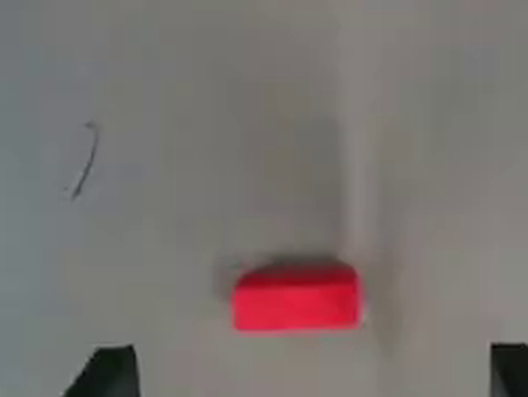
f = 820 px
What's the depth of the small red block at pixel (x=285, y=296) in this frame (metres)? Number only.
0.202
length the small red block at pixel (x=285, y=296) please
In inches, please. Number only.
1.2
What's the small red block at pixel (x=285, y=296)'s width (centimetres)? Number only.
1.7
